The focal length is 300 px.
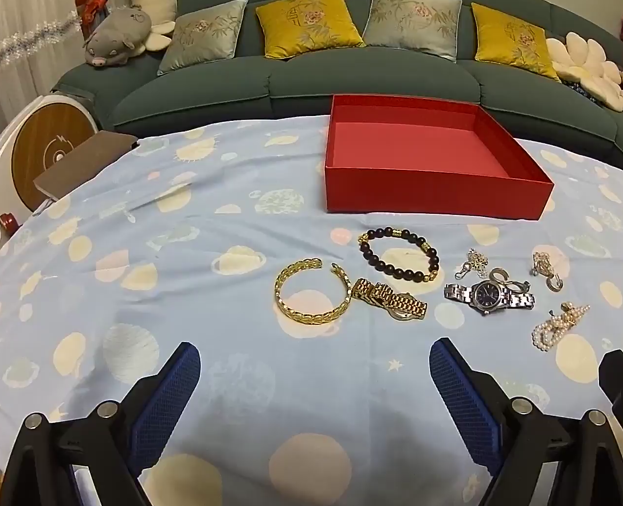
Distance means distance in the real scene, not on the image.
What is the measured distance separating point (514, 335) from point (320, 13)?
1.373 m

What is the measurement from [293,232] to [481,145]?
0.331 metres

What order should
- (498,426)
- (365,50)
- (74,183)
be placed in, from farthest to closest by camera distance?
(365,50) → (74,183) → (498,426)

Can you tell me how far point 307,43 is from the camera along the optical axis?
1.030 meters

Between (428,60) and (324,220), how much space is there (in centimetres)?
100.3

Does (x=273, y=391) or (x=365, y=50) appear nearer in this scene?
(x=273, y=391)

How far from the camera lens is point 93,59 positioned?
32.93 inches

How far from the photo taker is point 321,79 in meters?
0.858

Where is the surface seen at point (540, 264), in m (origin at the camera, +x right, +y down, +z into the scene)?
(0.212, 0.009, 0.223)

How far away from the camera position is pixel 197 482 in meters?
0.130

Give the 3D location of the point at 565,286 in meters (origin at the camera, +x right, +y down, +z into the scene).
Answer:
(0.231, 0.028, 0.203)

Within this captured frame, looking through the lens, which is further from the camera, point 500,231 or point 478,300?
point 500,231

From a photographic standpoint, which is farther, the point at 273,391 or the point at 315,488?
the point at 273,391

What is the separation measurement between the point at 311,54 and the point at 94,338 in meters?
1.182

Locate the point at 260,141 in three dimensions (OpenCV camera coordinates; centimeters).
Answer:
(-7.5, -16.6, 42.6)

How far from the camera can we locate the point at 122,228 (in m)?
0.306

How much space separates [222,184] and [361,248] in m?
0.193

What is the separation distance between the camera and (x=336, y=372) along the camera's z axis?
0.594 feet

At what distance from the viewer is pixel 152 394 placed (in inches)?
2.94

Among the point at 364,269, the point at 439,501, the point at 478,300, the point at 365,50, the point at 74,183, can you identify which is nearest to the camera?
the point at 439,501

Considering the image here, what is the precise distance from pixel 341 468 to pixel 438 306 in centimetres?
13.2

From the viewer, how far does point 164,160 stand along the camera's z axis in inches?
16.46

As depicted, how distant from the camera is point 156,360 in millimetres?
191
